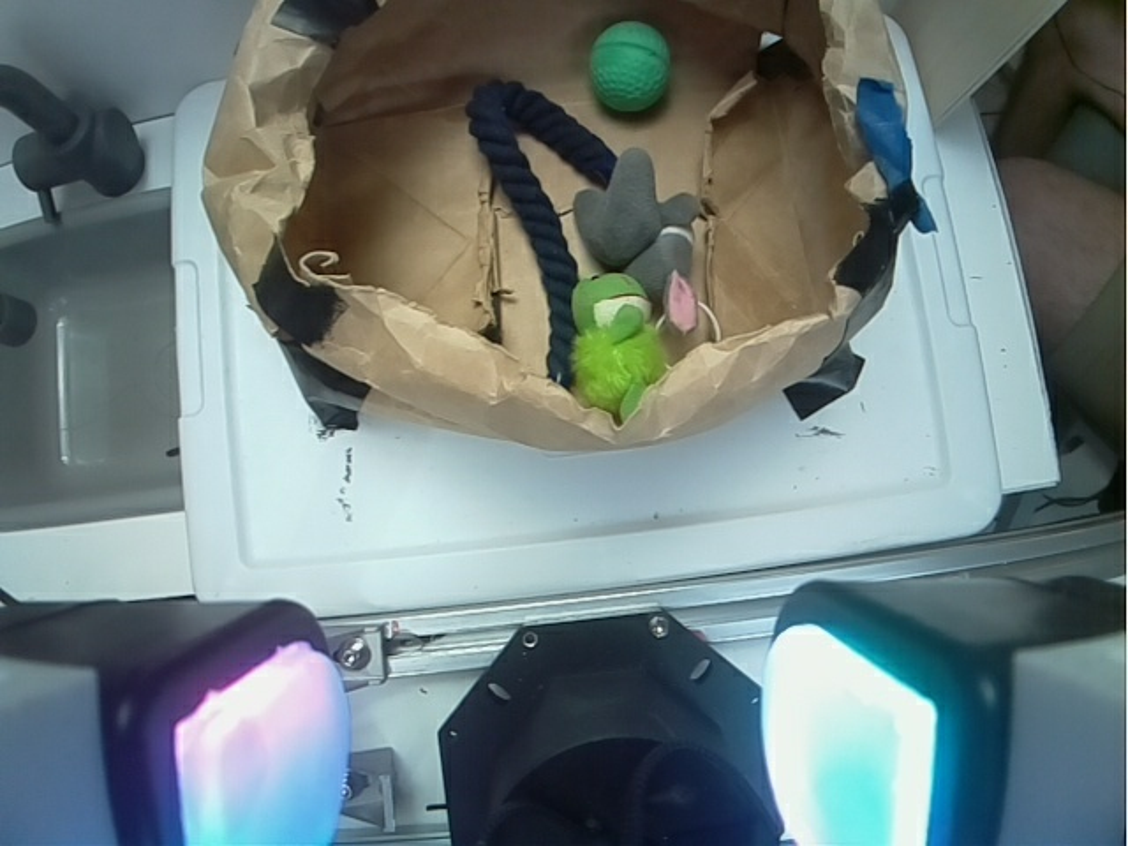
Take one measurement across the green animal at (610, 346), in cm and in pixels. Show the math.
Real size ≈ 3.7 cm
Opposite edges: (573, 348), (661, 345)
Apparent size = sqrt((661 - 573)^2 + (348 - 345)^2) = 88 px
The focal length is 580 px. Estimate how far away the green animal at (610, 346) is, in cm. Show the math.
Distance = focal length * real size / apparent size = 580 * 3.7 / 88 = 24.4 cm
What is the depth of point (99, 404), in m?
0.362
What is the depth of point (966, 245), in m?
0.282
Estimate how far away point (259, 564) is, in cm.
28.2
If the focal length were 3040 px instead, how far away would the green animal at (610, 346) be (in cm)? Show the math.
Distance = focal length * real size / apparent size = 3040 * 3.7 / 88 = 127.8 cm
